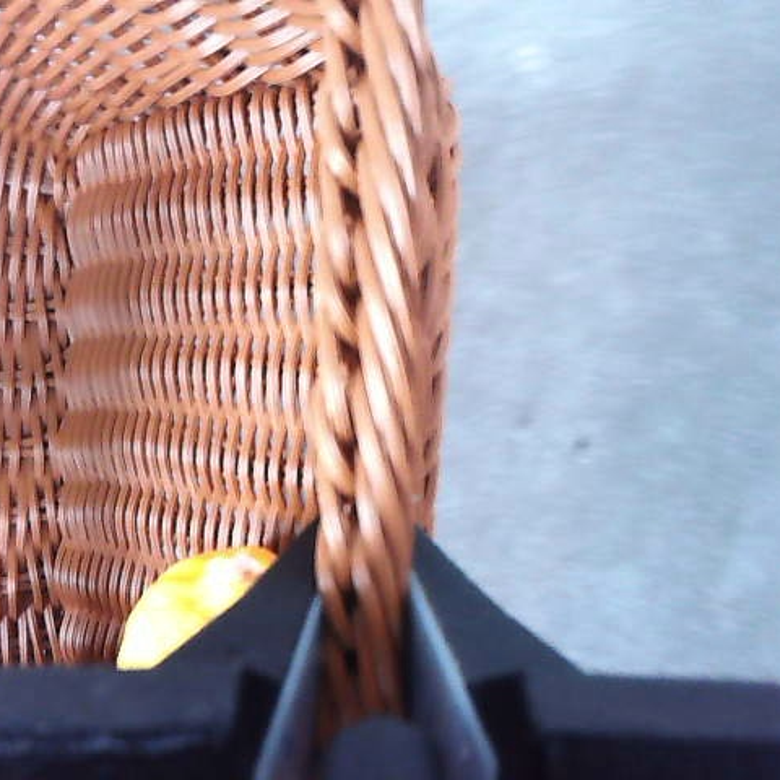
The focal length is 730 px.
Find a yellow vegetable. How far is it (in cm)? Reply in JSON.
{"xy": [202, 585], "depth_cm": 17.5}
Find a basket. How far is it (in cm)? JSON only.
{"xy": [148, 231], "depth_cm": 22.3}
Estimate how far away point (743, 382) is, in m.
0.27
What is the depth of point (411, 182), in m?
0.10
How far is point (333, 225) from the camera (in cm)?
10.3
